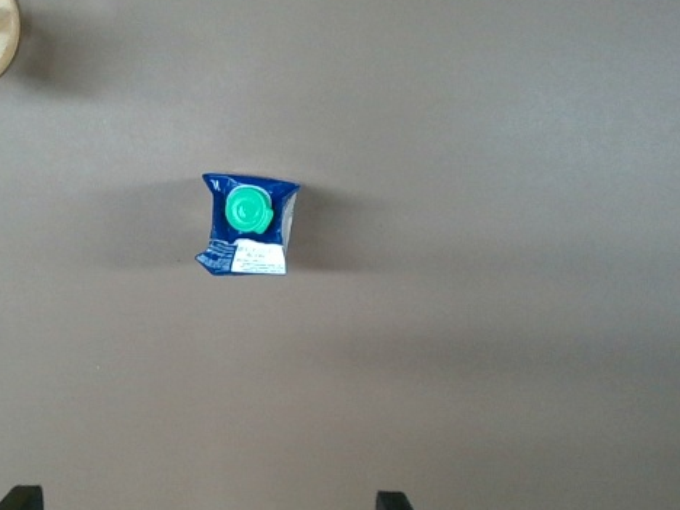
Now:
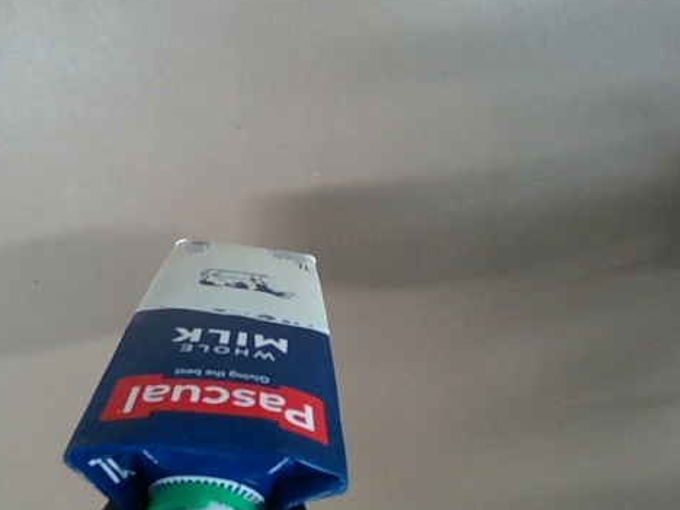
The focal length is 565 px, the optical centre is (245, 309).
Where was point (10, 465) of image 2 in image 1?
[111, 414]
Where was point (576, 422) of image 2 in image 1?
[580, 462]
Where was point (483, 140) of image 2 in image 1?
[529, 217]
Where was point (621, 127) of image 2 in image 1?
[629, 226]
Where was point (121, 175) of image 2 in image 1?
hidden
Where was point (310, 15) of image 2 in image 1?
[421, 111]
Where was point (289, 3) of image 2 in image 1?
[409, 101]
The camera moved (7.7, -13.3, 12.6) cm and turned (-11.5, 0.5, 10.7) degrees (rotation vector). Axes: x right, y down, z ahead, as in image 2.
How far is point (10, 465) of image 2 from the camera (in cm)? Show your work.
In image 1: (111, 414)
Lens distortion: small
Without the rotation = (111, 414) rotated by (11.5, -0.5, -10.7) degrees = (120, 323)
Parallax in y = 323 − 465 = -142 px
Pixels from centre = 323 − 309 = 14 px
Depth = (focal length × move down − pixels from centre × move ahead) / parallax = (565 × (-13.3) − 14 × 12.6) / (-142) = (-7514.5 − 176.4) / (-142) = -7690.9 / (-142) = 54.2 cm
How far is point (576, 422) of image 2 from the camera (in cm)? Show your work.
In image 1: (580, 462)
Lens distortion: small
Without the rotation = (580, 462) rotated by (11.5, -0.5, -10.7) degrees = (578, 283)
Parallax in y = 283 − 422 = -139 px
Pixels from centre = 283 − 309 = -26 px
Depth = (focal length × move down − pixels from centre × move ahead) / parallax = (565 × (-13.3) − (-26) × 12.6) / (-139) = (-7514.5 − (-327.6)) / (-139) = -7186.9 / (-139) = 51.7 cm
